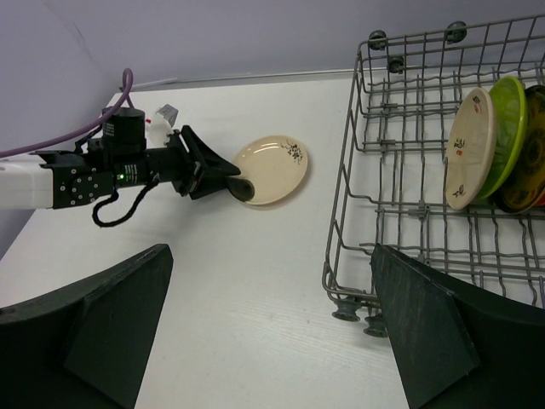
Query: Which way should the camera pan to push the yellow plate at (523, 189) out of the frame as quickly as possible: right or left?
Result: left
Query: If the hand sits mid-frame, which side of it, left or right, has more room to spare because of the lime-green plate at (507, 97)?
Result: left
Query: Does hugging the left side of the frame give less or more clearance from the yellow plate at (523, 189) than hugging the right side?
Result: more
